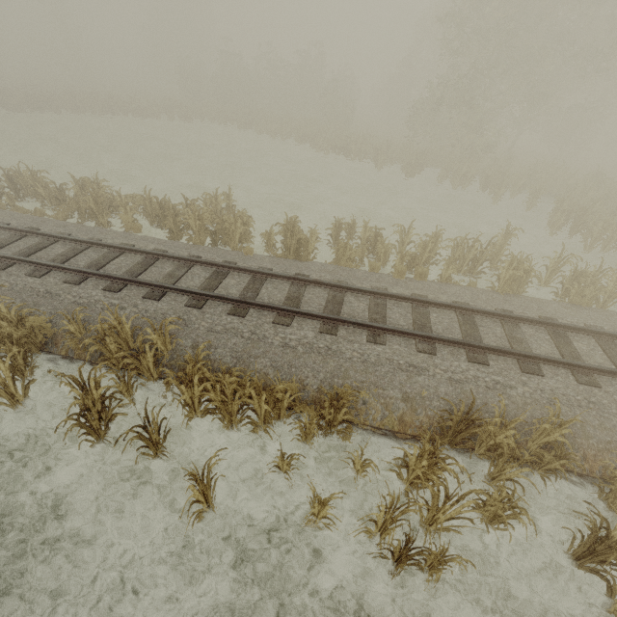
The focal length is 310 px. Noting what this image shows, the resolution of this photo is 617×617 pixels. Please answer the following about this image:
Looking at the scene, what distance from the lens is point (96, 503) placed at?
18.1 feet

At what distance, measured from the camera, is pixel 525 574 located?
5160 mm

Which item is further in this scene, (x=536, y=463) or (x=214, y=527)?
(x=536, y=463)

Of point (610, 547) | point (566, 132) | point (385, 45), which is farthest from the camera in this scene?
point (385, 45)

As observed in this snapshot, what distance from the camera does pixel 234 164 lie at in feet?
77.7

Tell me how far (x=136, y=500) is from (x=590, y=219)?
22.3 m

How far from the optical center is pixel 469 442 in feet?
19.5

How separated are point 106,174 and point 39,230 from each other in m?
11.7

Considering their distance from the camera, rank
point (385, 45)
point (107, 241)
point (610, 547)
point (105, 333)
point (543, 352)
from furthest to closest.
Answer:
point (385, 45), point (107, 241), point (543, 352), point (105, 333), point (610, 547)

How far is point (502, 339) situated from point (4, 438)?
38.1ft

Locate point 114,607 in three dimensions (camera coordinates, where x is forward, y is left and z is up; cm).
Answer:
(452, 284, -438)

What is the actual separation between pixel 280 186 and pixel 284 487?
18093 mm

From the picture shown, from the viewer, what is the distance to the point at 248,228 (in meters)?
11.5

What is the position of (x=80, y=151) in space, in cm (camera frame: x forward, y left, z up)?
(2336, 1726, 1186)

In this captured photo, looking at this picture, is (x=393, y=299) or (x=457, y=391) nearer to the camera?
(x=457, y=391)

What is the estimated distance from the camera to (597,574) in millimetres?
4844

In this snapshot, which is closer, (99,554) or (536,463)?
(99,554)

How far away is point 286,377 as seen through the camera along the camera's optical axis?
6.98 m

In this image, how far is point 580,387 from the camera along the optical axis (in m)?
7.05

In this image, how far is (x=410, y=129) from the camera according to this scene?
24484 millimetres
